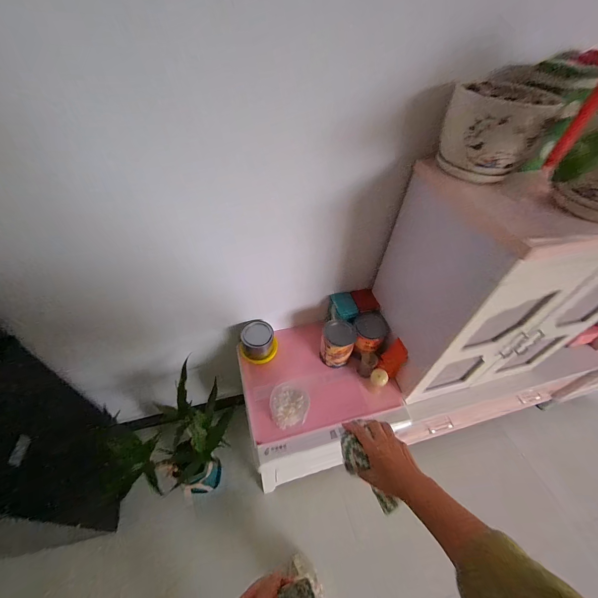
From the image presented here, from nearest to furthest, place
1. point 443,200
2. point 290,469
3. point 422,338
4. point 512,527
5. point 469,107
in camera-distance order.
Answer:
point 469,107 < point 443,200 < point 422,338 < point 290,469 < point 512,527

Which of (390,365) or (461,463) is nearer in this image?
(390,365)

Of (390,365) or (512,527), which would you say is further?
(512,527)

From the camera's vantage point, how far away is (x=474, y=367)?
0.833 metres

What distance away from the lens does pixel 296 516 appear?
1.036m

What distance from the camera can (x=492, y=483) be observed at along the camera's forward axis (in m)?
1.283

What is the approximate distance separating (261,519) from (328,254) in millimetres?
994

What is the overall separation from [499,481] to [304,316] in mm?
1205

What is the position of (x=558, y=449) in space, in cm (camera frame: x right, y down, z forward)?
(114.5, 66.4, 125.0)

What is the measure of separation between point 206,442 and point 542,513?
1.383 meters

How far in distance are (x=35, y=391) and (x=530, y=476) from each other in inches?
69.40

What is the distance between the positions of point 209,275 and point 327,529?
0.974 meters

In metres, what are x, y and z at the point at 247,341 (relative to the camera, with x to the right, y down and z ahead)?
(-0.157, 0.129, 0.859)

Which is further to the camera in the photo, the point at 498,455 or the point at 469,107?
the point at 498,455

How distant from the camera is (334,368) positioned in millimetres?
890

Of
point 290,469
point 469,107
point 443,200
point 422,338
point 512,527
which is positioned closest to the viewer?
point 469,107

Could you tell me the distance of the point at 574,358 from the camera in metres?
1.073

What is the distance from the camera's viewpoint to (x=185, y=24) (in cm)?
62.5

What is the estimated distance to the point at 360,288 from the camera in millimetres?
907

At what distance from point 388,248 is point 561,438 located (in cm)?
126.7

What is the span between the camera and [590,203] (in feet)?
1.520

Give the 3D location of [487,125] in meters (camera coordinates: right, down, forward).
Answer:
(0.308, -0.284, 0.464)

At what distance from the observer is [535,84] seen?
52.4cm
